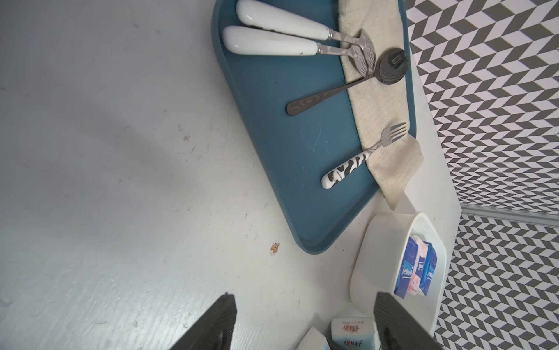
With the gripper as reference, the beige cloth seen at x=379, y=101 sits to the right.
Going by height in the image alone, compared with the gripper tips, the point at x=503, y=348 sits lower.
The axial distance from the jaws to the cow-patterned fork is 239 mm.
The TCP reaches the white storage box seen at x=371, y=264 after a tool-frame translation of 105 mm right, 119 mm down and 127 mm forward.
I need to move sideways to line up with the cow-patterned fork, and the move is 154 mm right.
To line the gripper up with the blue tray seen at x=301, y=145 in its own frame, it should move 10 mm right and 29 mm up.
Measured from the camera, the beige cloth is 275 mm away.
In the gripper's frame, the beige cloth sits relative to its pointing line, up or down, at 61 mm up.
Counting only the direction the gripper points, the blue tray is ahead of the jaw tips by 139 mm.
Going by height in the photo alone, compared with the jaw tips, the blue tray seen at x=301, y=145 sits higher.
